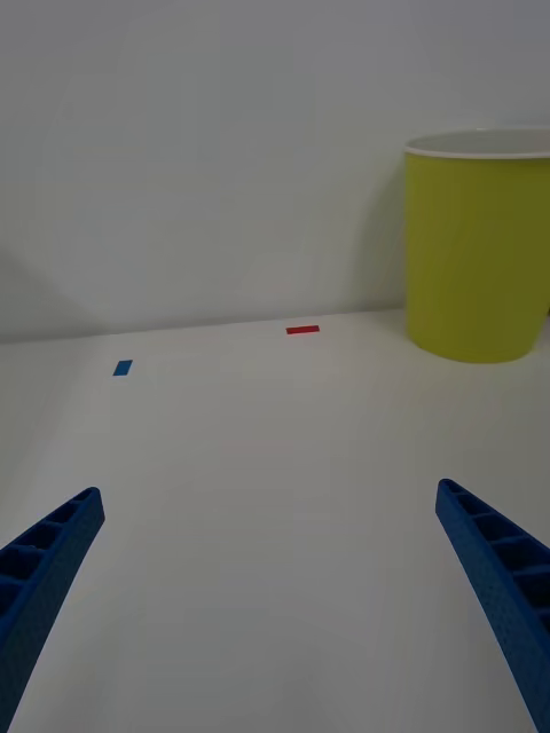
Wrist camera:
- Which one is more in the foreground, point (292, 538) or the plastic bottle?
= Not in this picture
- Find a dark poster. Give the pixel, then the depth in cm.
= Not in the image
